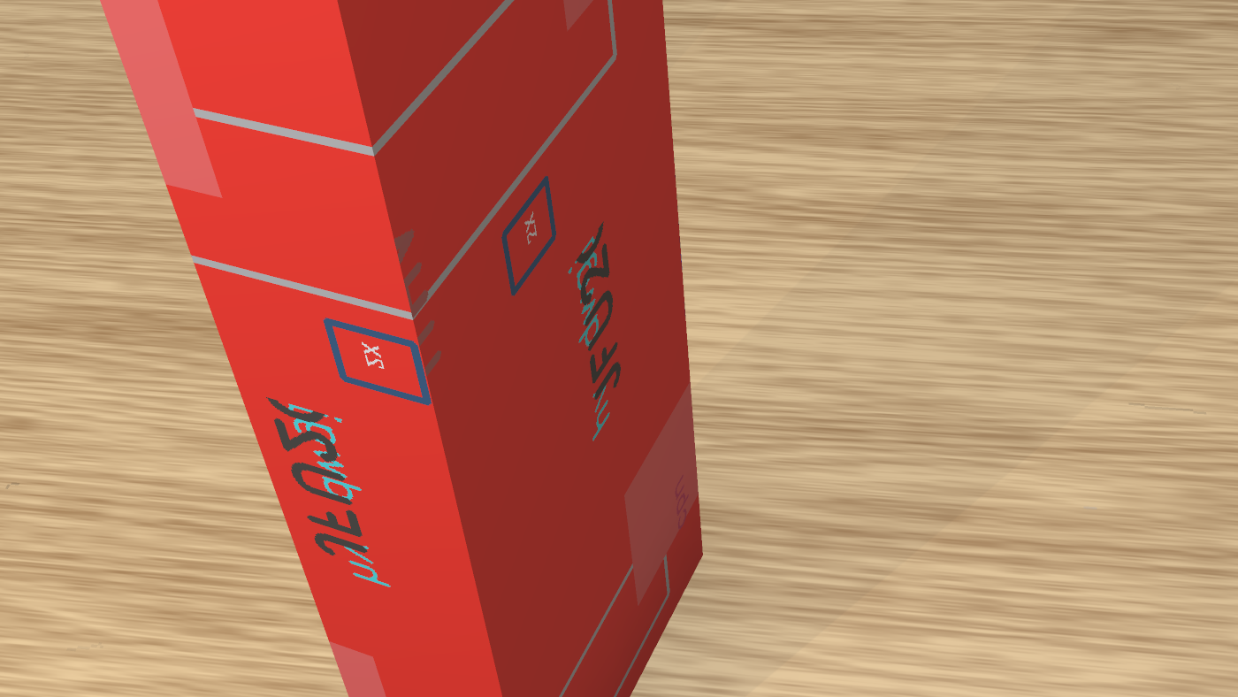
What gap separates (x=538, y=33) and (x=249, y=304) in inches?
2.21

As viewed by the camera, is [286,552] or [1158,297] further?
[1158,297]

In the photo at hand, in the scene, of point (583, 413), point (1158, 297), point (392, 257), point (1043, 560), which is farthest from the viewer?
point (1158, 297)

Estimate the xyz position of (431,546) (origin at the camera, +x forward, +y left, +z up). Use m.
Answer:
(0.243, 0.029, -0.031)

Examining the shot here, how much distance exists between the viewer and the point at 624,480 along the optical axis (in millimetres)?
298

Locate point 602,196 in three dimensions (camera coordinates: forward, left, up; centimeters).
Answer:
(25.5, 0.3, 2.5)

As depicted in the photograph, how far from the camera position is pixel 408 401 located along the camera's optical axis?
0.219 m

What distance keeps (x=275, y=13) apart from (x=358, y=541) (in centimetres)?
10.1

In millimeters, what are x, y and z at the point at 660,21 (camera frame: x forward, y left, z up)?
(260, -7, 55)

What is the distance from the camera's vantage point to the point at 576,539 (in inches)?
11.09

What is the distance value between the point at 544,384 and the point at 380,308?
50mm

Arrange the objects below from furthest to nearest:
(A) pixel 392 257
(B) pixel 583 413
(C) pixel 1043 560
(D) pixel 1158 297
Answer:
(D) pixel 1158 297
(C) pixel 1043 560
(B) pixel 583 413
(A) pixel 392 257

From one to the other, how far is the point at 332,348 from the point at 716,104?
29.2cm

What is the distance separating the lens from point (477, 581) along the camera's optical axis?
24.5 centimetres

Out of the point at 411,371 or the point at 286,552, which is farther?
the point at 286,552

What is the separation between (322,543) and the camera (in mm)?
257

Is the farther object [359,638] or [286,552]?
[286,552]

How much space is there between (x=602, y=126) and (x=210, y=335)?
0.710ft

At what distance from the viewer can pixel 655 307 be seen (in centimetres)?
29.1

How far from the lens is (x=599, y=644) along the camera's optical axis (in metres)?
0.307

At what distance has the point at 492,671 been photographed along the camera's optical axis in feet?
0.859

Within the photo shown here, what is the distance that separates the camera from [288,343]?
8.74 inches

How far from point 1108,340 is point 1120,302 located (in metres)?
0.016
